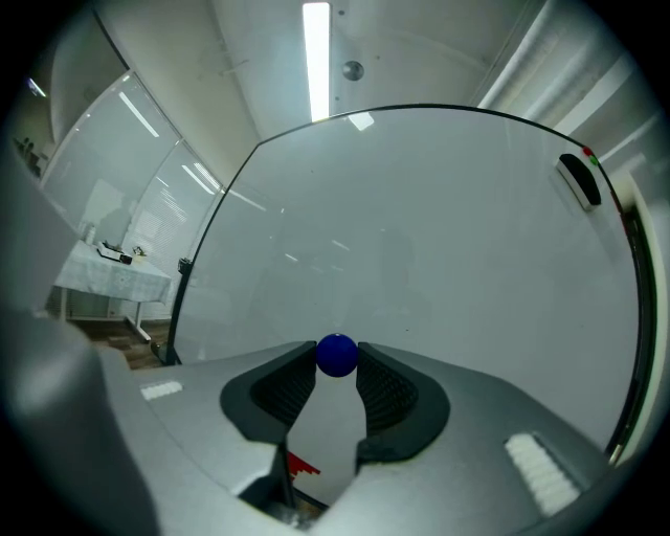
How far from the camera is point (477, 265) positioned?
158 mm

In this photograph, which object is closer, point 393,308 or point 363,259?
point 393,308

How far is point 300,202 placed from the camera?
30.5 cm

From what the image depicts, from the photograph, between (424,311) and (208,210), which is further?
(208,210)

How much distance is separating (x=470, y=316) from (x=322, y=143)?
18.56 inches

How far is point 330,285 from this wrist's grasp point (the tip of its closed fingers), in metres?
0.122

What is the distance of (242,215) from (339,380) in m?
0.444

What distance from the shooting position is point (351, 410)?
0.161 meters

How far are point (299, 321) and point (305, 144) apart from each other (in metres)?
0.463

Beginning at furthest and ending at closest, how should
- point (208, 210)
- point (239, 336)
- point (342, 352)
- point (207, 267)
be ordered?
point (208, 210)
point (207, 267)
point (239, 336)
point (342, 352)

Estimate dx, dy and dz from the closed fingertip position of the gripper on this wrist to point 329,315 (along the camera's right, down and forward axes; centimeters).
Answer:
(-0.4, 1.7, 10.6)

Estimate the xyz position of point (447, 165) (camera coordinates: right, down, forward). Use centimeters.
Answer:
(18.7, -16.8, 20.9)

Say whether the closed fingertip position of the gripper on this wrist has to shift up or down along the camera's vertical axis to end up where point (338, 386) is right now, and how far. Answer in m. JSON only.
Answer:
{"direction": "down", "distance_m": 0.107}

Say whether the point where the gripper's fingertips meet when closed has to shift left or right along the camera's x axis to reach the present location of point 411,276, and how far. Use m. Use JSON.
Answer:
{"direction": "right", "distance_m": 0.101}

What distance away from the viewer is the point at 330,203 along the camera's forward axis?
274 mm

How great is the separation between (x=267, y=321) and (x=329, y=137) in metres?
0.461

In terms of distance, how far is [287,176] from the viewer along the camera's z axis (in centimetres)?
36.0

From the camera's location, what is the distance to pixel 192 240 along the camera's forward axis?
1.926 metres

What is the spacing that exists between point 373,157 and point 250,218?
1.042 feet

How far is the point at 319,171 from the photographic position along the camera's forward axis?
317 mm

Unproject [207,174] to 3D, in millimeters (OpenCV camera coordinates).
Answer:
(-1983, -1394, 1826)

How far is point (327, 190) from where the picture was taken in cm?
28.8

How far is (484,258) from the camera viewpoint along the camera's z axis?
157 millimetres

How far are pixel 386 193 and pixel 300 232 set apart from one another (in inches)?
6.38

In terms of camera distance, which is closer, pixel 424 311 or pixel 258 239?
pixel 424 311

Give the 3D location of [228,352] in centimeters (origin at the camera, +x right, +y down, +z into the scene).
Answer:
(-22.5, 18.1, 26.6)

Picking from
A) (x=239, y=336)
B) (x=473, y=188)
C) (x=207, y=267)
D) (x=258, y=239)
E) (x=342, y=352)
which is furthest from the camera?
(x=207, y=267)
